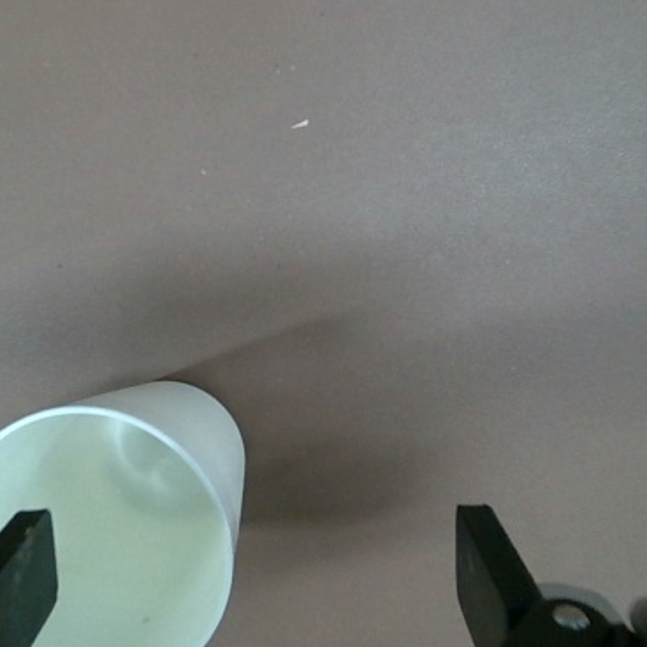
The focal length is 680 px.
Question: Robot, how far are your fingertips from the cup? Give it in cm.
Answer: Approx. 10.5 cm.

